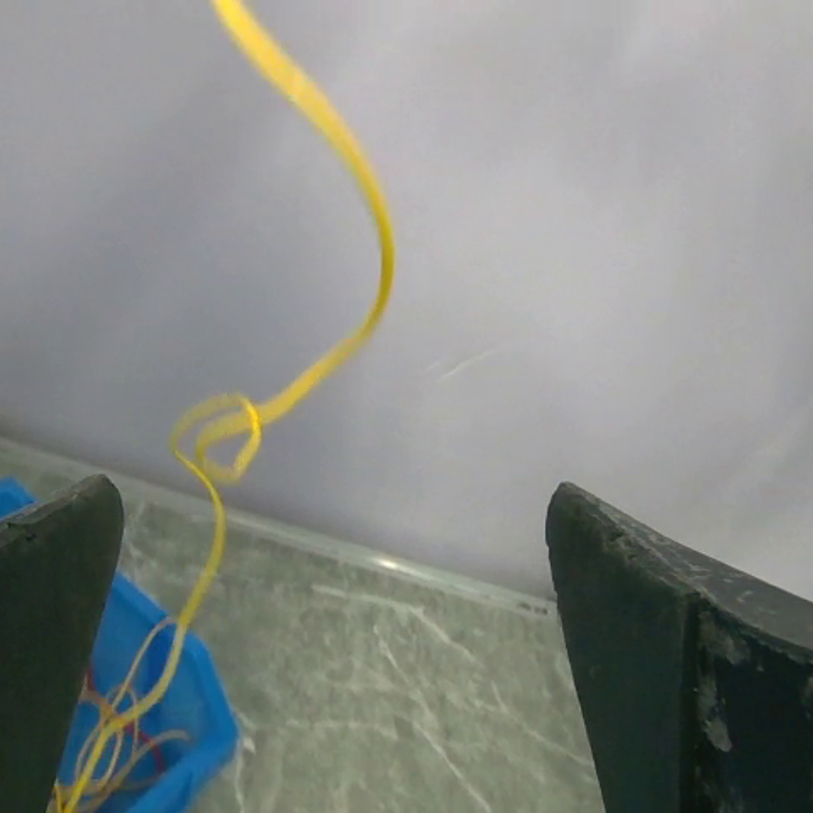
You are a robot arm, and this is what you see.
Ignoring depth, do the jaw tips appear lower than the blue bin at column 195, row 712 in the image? no
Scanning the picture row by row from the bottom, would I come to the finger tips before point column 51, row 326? yes
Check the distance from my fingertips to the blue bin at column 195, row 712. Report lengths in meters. 0.370
